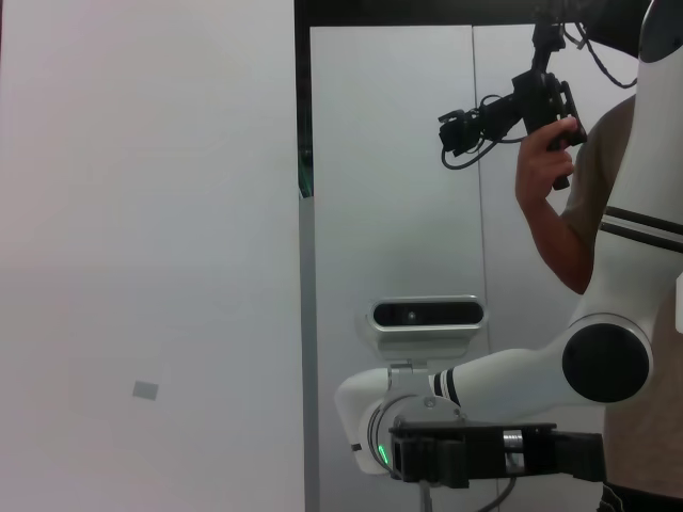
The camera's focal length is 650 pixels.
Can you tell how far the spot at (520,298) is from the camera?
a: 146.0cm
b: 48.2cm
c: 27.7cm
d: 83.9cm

a

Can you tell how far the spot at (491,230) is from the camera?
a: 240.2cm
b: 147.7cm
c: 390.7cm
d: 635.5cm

b

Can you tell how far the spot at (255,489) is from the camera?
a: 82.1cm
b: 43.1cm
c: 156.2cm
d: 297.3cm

a

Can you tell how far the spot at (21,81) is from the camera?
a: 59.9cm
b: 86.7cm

b

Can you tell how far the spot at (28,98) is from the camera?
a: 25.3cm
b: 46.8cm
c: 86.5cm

c

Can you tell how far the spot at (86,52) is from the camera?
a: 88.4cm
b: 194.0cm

a

